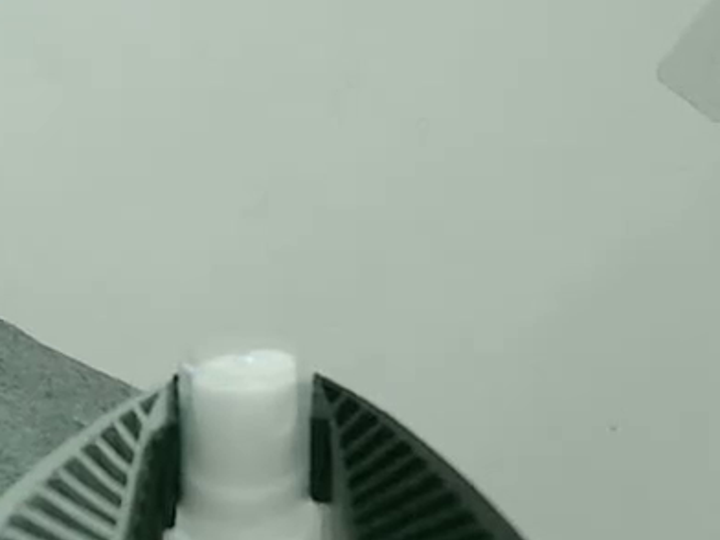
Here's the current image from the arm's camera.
[INFO] depth to the surface at <417, 315>: 0.538 metres
[INFO] the surface at <175, 280> camera depth: 0.524 metres
[INFO] sensor-to-surface at <702, 114> distance: 0.514 metres
[INFO] distance from camera to the surface at <682, 153>: 0.522 metres
[INFO] camera range to the surface at <259, 68>: 0.500 metres
[INFO] depth of the surface at <573, 232>: 0.536 metres
[INFO] the surface at <226, 291> z distance from camera: 0.528 metres
